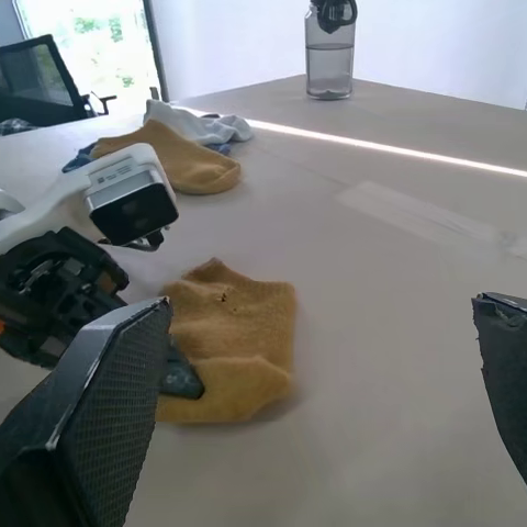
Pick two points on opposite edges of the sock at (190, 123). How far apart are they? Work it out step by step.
Real size ≈ 13.8 cm
Opposite edges: (145, 115), (252, 136)
Size in the image = √((252 - 145)² + (136 - 115)²) = 109 px
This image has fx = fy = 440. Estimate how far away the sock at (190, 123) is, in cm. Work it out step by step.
Depth = focal length × real size / size in the image = 440 × 13.8 / 109 = 55.7 cm
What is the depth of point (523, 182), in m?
0.43
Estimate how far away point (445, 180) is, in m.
0.44
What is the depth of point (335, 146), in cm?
54.3
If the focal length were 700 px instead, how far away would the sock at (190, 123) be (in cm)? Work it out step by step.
Depth = focal length × real size / size in the image = 700 × 13.8 / 109 = 88.6 cm
